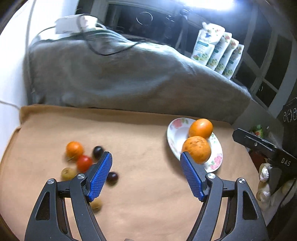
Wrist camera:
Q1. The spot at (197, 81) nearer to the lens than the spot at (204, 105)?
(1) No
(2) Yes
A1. 2

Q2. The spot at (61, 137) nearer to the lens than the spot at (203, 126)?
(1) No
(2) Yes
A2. 2

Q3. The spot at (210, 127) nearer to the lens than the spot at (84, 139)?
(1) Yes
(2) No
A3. 2

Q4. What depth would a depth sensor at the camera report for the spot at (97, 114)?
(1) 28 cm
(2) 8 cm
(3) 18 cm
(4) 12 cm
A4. 1

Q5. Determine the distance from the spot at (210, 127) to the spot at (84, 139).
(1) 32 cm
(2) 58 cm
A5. 1

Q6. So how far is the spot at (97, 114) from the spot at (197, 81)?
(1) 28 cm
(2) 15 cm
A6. 1

